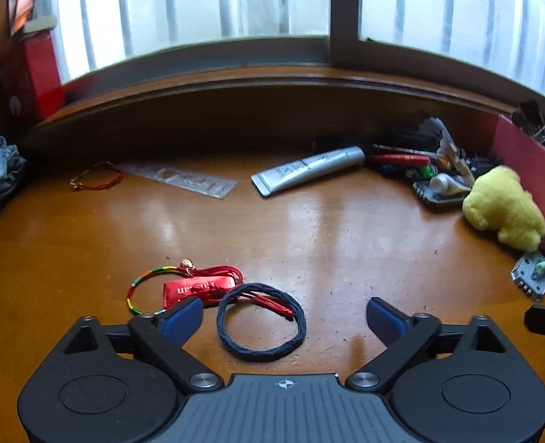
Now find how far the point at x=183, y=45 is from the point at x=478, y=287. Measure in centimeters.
Close to 54.5 cm.
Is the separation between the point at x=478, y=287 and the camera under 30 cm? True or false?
True
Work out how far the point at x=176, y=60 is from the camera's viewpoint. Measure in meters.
0.409 m, roughly.
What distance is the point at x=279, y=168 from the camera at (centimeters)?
Looks like 29.4 cm.
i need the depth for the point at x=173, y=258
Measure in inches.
Its depth is about 8.6 in.
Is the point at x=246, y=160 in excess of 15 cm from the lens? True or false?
True
